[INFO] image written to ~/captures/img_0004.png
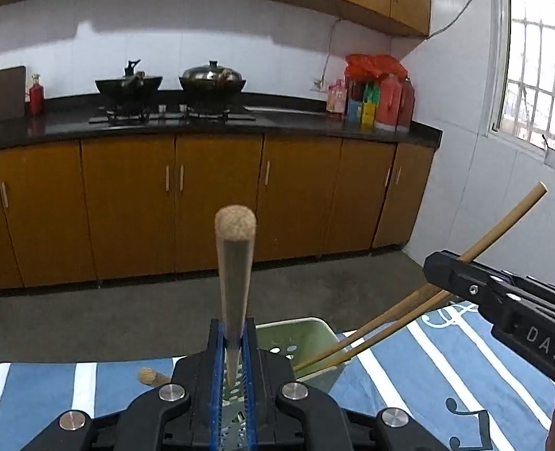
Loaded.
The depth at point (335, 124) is 5.5 ft.
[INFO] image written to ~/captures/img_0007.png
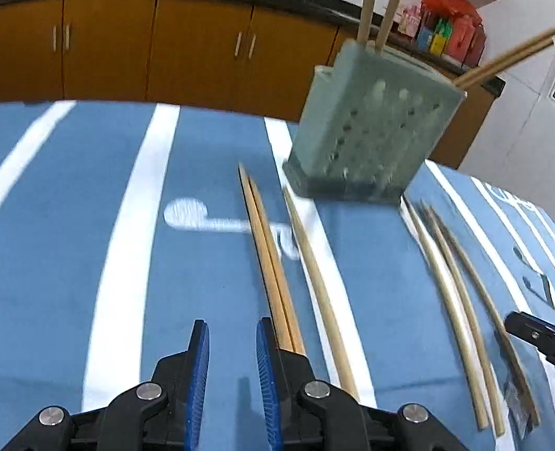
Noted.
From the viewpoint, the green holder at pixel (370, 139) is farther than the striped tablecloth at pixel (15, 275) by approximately 0.4 ft.
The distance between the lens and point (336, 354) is 0.6 ft.
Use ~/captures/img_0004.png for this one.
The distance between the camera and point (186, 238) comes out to 4.6 ft.
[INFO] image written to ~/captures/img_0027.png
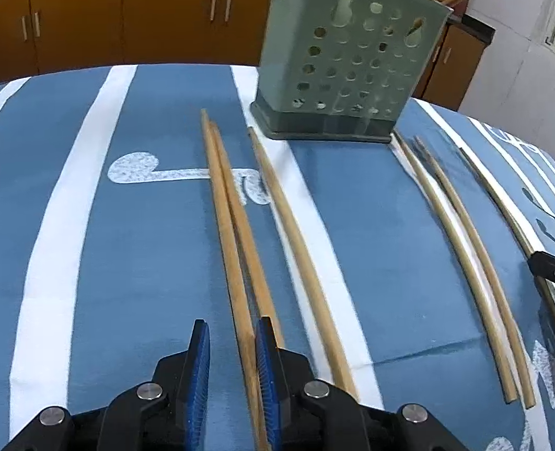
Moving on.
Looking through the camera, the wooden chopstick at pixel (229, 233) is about 0.5 ft away.
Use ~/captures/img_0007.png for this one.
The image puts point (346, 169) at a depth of 0.9 ft.
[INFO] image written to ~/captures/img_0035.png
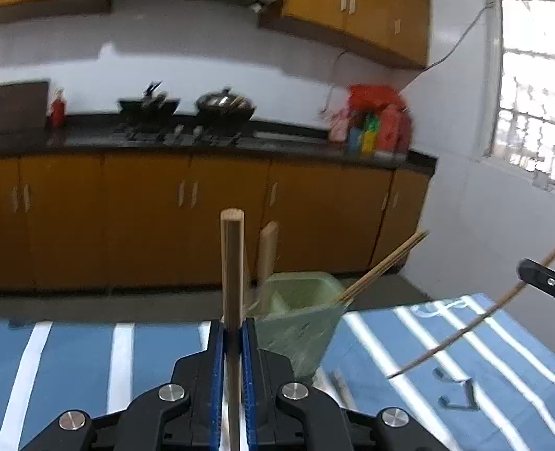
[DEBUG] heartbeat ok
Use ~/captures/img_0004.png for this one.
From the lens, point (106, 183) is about 3.7 ft away.
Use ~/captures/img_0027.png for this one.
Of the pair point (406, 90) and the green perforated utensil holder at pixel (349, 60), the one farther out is point (406, 90).
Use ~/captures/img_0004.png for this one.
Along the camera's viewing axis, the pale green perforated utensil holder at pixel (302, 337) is 1.0 ft out.
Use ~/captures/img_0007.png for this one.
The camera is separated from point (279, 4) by 3.5 ft.
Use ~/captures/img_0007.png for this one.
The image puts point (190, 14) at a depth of 3.4 ft.
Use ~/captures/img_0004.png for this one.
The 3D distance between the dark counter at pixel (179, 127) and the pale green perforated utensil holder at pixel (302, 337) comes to 3.6 ft.
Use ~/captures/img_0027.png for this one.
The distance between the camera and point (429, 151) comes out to 1.0 ft.
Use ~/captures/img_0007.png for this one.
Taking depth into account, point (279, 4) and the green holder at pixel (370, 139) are 3.8 ft apart.
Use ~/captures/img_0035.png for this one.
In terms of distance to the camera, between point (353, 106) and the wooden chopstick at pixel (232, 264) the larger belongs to point (353, 106).
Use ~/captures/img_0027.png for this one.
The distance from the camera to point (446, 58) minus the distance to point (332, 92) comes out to 4.0 ft.
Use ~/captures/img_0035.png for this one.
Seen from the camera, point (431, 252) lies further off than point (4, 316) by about 3.1 ft.
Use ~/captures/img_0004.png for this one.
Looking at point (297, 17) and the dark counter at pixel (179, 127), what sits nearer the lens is the dark counter at pixel (179, 127).
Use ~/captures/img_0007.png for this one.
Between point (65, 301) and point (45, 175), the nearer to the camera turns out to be point (65, 301).
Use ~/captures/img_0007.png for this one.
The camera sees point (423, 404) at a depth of 0.5 ft.
